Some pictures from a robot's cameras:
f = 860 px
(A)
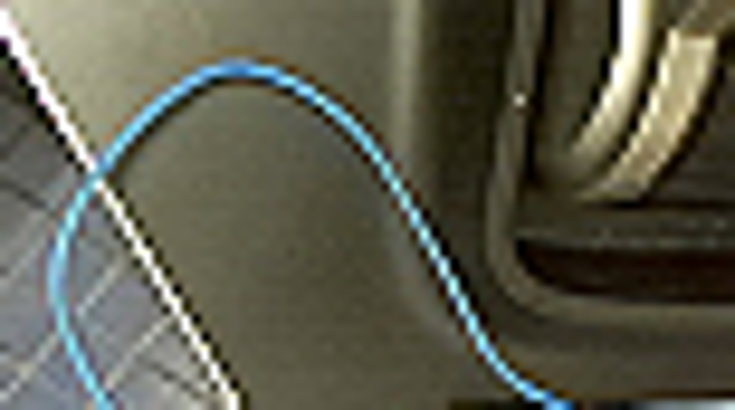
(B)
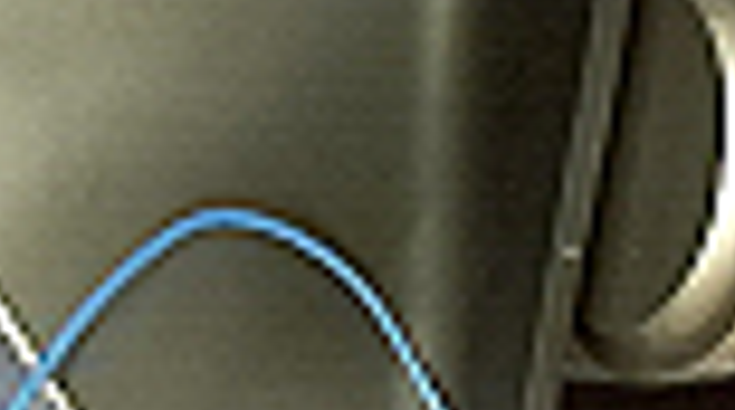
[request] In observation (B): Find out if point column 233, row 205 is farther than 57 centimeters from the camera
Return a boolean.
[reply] false
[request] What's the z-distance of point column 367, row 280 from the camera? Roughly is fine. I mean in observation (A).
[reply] approx. 34 centimeters
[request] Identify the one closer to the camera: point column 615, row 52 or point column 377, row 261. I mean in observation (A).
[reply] point column 615, row 52
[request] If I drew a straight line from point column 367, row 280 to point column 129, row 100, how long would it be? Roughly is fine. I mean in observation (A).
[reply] approx. 11 centimeters
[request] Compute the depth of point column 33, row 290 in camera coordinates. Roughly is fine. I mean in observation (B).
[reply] approx. 24 centimeters
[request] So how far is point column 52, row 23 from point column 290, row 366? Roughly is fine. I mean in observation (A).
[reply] approx. 15 centimeters
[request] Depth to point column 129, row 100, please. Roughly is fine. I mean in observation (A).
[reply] approx. 32 centimeters
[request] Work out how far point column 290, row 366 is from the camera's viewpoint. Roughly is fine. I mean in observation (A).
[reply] approx. 34 centimeters
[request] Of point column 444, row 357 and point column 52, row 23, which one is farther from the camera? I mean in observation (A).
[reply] point column 444, row 357
